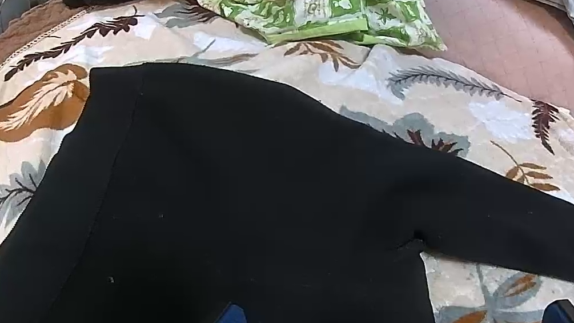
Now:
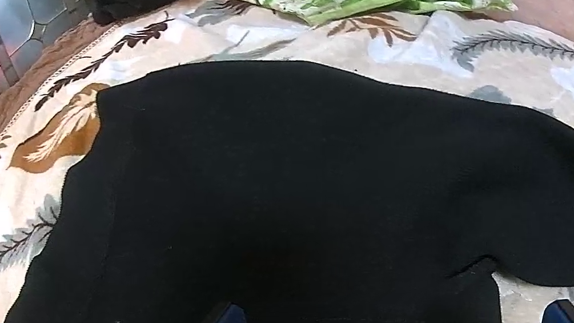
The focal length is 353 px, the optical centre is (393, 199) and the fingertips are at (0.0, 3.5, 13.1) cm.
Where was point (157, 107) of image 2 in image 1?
[155, 94]
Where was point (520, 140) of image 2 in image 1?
[442, 159]
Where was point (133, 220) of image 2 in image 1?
[127, 191]
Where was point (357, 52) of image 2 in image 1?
[309, 73]
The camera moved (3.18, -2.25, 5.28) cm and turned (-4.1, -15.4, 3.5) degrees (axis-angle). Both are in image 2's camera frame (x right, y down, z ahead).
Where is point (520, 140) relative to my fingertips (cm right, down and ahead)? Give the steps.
Match in image 1: (442, 159)
Lens distortion: too large to triangulate
Depth ≈ 19.9 cm
Right of the camera ≈ 7.6 cm
Down from the camera ≈ -3.5 cm
Offset = (right, down, depth) − fingertips = (7.6, -3.5, 19.9) − (0.0, 3.5, 13.1) = (7.6, -7.0, 6.8) cm
Would the fingertips close on that exact spot? no
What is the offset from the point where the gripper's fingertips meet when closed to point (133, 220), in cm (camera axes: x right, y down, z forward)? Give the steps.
Match in image 1: (127, 191)
Lens distortion: noticeable, but triangulation still works here
Without the rotation = (127, 191) rotated by (4.1, 15.4, -3.5) degrees = (252, 180)
Parallax in x = 252 − 133 = 119 px
Pixels from centre = 252 − 393 = -141 px
Depth = (focal length × move right − pixels from centre × move ahead) ÷ parallax = (353 × 3.18 − (-141) × 5.28) ÷ 119 = (1122.54 − (-744.48)) ÷ 119 = 1867.02 ÷ 119 = 15.7 cm
Right of the camera ≈ -14.5 cm
Down from the camera ≈ 1.1 cm
Offset = (right, down, depth) − fingertips = (-14.5, 1.1, 15.7) − (0.0, 3.5, 13.1) = (-14.5, -2.4, 2.6) cm
Would the fingertips close on that exact spot? no
